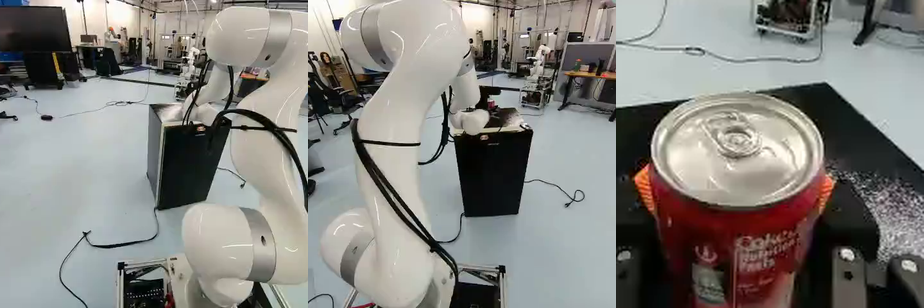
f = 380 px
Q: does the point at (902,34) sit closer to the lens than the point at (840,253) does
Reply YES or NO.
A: NO
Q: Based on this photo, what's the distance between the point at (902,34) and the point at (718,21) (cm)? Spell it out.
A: one hundred sixty centimetres
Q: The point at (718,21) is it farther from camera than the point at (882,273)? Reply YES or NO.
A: YES
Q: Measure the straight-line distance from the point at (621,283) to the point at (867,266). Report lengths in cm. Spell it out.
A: eight centimetres
